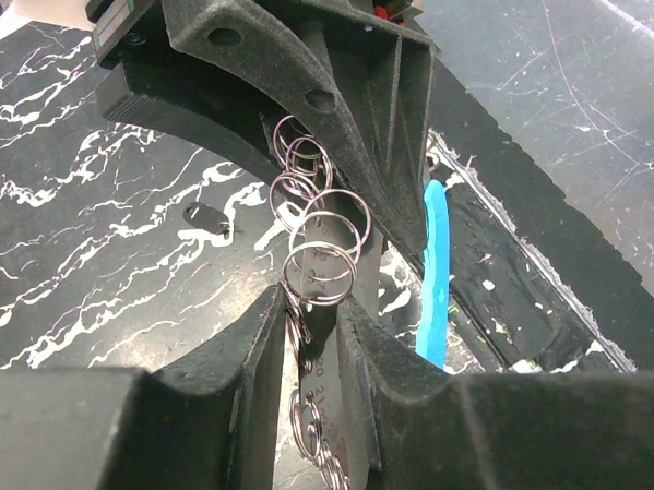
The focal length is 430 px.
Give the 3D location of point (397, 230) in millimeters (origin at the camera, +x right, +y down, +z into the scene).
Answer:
(26, -5, 160)

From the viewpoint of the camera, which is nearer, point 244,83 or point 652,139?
point 244,83

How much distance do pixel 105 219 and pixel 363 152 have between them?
13.65 inches

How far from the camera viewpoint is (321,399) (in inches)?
5.49

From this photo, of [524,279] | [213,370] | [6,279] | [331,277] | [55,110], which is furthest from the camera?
[55,110]

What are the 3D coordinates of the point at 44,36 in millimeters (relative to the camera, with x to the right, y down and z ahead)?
(-337, -249, 493)

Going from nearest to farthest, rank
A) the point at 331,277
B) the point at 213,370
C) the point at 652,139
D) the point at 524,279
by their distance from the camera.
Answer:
1. the point at 213,370
2. the point at 331,277
3. the point at 524,279
4. the point at 652,139

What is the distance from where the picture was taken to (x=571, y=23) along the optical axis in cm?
40.0

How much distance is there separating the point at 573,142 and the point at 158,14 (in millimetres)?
359

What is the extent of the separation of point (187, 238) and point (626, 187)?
1.208 ft

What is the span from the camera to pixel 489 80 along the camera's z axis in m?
0.391

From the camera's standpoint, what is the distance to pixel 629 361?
11.91 inches

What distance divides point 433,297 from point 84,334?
0.312m

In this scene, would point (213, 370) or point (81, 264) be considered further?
point (81, 264)

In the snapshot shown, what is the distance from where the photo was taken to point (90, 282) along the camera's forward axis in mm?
382

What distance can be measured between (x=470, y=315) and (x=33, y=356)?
37.4cm

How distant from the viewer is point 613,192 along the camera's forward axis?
13.56 inches

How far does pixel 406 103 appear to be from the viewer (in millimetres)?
163

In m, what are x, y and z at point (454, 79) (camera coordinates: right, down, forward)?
(0.117, -0.152, 0.395)

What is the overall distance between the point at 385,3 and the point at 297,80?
0.209 ft

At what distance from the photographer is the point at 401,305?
338mm

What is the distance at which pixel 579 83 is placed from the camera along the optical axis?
1.245 ft

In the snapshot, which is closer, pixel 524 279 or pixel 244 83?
pixel 244 83
